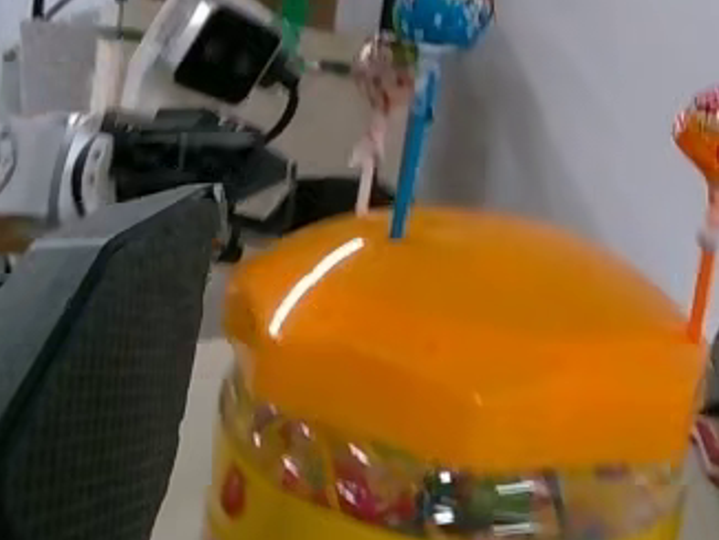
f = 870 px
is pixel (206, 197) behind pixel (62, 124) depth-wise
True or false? false
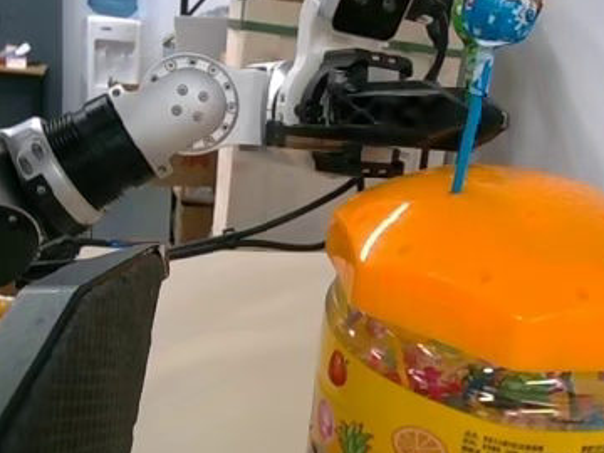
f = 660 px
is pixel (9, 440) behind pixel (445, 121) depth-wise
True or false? false
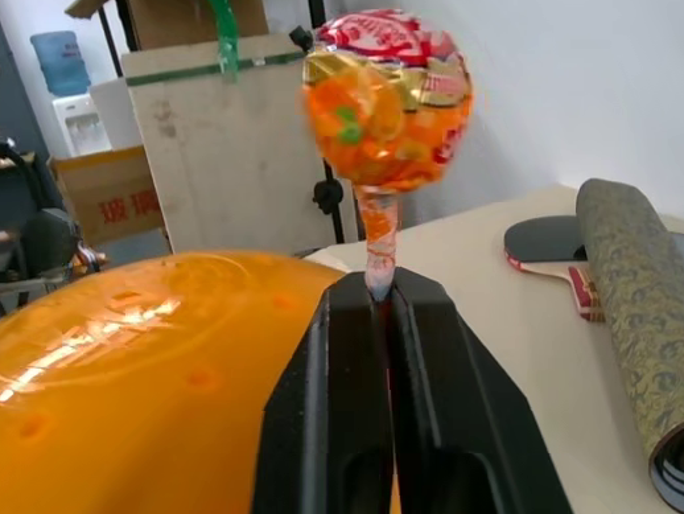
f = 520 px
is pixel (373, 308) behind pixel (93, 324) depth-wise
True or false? false
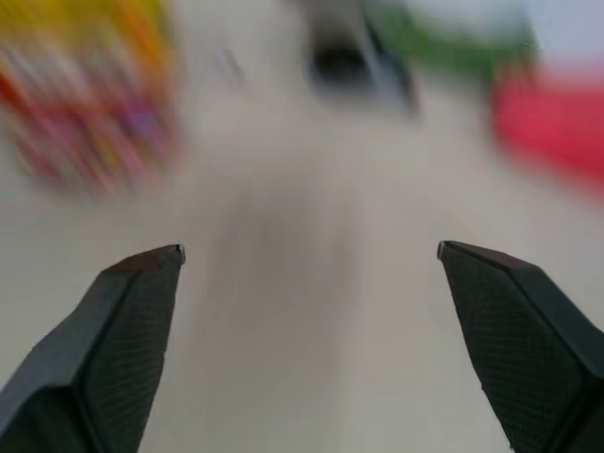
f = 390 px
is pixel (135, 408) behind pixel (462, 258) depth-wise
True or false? false
